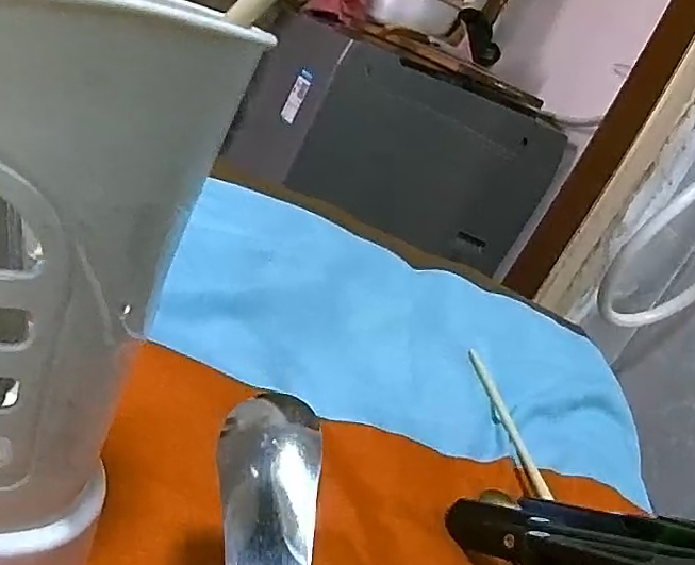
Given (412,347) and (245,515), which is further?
(412,347)

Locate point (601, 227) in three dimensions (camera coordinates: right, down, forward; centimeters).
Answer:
(35.3, -9.2, 86.9)

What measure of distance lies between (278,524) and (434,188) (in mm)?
1108

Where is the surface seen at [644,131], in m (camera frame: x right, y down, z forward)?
(0.416, -0.233, 0.844)

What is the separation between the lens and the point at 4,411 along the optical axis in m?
0.101

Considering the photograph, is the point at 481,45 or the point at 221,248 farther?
the point at 481,45

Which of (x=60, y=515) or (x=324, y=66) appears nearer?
(x=60, y=515)

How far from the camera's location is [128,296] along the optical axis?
10.8 cm

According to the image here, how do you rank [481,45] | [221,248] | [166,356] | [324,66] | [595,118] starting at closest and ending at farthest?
1. [166,356]
2. [221,248]
3. [324,66]
4. [595,118]
5. [481,45]

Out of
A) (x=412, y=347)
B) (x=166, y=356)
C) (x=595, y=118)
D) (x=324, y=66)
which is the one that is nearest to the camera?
(x=166, y=356)

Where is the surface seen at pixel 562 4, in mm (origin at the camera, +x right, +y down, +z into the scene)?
(531, -706, 1452)

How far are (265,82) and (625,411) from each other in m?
1.090

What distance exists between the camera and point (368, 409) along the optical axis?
0.278 m

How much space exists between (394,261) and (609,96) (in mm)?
1013

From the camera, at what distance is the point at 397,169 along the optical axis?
115.1cm

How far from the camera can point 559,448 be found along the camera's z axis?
33.7cm

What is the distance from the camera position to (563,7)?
4.742 feet

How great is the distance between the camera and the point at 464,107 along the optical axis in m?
1.133

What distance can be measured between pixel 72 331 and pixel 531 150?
121.4 centimetres

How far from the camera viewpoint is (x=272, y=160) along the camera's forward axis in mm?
1176

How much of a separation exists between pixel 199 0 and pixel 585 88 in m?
1.099

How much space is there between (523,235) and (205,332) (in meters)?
1.115

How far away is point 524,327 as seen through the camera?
0.407 meters
